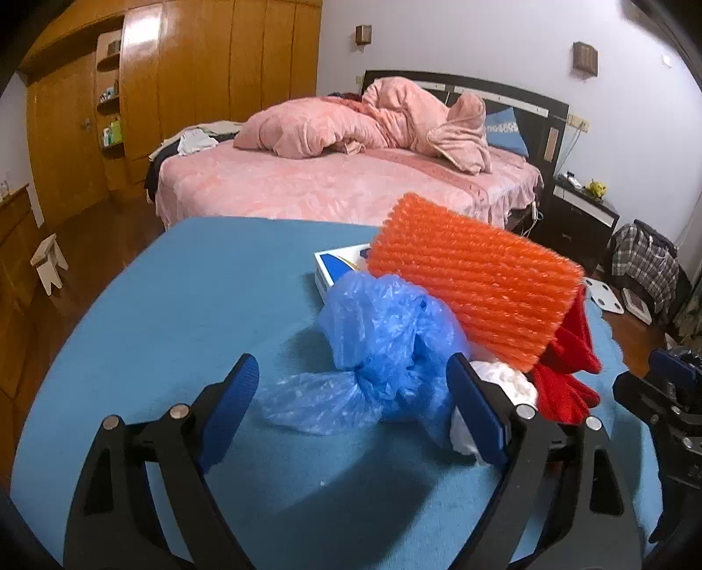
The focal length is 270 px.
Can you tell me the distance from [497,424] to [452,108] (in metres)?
1.140

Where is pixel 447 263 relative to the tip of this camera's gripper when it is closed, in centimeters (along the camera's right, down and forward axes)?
(5.5, -4.9, 1.8)

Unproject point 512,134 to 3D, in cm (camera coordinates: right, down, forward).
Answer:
(106.4, -102.4, 135.0)

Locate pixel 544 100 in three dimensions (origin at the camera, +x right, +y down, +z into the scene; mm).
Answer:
(1362, -1335, 1179)

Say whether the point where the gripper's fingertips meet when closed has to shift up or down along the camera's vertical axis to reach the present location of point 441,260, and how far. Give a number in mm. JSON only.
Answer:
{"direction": "up", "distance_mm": 51}

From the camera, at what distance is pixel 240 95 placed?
2.137 m

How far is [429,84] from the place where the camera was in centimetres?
174.9

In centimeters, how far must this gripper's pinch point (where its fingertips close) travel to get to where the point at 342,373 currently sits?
1.0

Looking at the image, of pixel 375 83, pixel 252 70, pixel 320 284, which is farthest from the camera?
pixel 252 70

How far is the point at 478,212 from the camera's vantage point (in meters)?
0.734

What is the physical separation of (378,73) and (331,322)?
2.871 m

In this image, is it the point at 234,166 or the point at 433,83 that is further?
the point at 433,83

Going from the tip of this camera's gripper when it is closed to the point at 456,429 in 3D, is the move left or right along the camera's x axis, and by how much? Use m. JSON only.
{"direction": "right", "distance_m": 0.050}

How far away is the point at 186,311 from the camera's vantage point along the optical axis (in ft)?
0.651

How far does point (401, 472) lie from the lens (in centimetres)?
11.9

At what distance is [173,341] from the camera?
6.82 inches

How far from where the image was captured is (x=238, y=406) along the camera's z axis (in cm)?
8.6

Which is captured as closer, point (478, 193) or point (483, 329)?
point (483, 329)

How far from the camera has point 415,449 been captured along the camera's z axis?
12.9cm

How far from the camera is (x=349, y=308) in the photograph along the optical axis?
4.79 inches

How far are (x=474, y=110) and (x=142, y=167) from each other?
2.721 meters

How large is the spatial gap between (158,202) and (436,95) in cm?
218.8

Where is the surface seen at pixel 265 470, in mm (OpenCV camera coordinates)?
(-46, 97, 114)

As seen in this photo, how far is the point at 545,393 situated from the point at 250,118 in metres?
1.214

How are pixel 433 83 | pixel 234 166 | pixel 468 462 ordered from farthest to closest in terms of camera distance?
pixel 433 83 → pixel 234 166 → pixel 468 462

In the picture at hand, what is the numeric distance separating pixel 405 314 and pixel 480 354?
0.169 ft

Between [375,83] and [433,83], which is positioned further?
[433,83]
